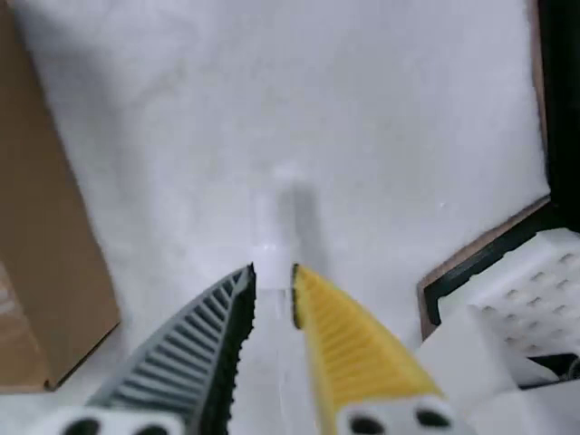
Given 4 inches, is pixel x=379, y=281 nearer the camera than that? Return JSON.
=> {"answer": false}
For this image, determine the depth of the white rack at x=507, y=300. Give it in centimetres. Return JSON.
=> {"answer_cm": 19.2}
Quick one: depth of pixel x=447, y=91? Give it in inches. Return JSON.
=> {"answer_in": 6.6}
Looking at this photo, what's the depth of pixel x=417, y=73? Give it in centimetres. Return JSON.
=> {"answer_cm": 16.8}
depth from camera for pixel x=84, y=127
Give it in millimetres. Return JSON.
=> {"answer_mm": 198}
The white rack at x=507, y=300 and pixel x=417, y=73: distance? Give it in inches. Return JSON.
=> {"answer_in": 4.4}
